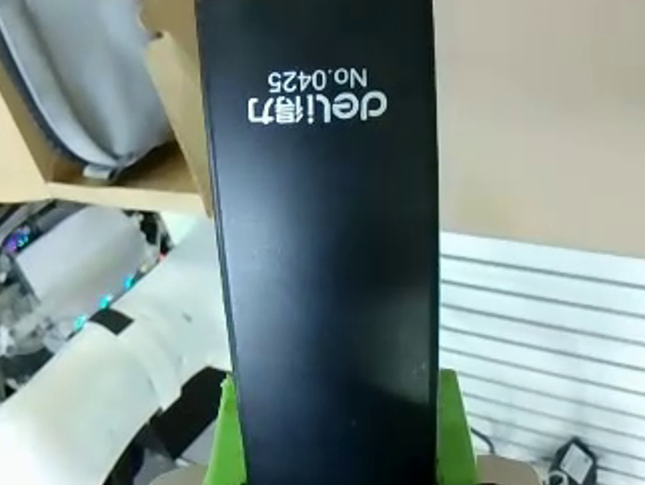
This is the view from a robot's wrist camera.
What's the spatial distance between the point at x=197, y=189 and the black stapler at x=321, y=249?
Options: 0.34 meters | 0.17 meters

0.34 meters

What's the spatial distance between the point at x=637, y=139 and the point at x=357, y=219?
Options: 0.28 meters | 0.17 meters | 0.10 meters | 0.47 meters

0.28 meters

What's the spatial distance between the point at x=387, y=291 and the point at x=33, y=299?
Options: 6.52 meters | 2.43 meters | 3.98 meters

2.43 meters

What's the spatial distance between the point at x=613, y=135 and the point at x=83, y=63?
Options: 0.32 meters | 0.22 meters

0.32 meters

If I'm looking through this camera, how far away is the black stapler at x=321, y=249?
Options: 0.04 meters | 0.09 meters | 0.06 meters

0.09 meters

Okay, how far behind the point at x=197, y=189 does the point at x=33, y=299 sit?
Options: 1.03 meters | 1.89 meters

1.89 meters

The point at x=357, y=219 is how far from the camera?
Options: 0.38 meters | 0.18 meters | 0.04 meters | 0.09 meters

0.09 meters

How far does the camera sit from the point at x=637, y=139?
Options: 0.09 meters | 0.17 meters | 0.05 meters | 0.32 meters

0.32 meters

